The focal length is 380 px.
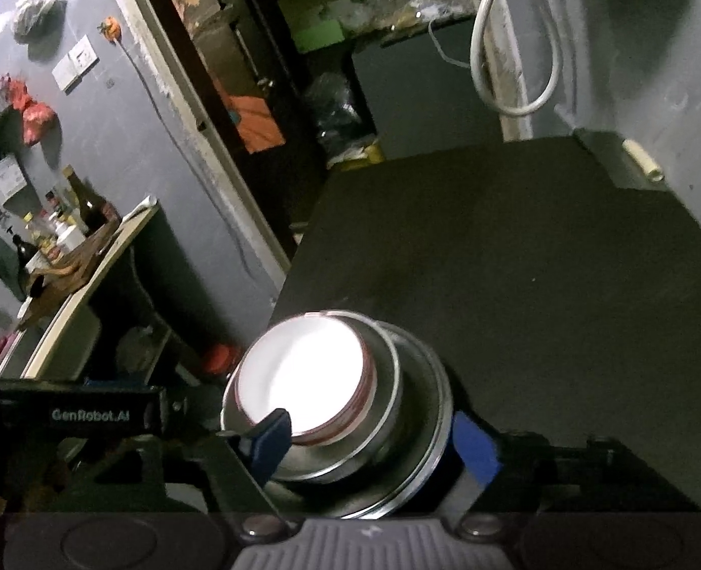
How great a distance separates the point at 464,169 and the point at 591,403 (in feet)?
1.201

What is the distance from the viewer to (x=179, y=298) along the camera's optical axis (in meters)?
1.218

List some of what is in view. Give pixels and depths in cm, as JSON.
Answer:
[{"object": "black table", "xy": [544, 256], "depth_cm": 31.7}]

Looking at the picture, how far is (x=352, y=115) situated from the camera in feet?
5.312

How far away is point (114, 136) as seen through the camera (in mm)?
821

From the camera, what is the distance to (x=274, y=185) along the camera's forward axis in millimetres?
1767

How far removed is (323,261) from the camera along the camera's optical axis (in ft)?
1.415

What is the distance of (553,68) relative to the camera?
1.741ft

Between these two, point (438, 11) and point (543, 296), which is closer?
point (543, 296)

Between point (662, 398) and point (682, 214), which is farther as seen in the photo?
point (682, 214)

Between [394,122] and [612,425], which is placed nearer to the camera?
[612,425]

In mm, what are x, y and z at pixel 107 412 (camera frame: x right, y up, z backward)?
(-95, -46, -116)

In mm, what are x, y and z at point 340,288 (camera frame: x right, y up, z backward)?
(-10, -3, -385)

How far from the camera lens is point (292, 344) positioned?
239 mm

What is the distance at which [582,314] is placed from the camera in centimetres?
25.7

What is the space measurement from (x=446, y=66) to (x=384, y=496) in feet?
3.709

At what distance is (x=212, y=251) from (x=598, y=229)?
3.306 ft

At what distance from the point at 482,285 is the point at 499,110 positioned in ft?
1.495
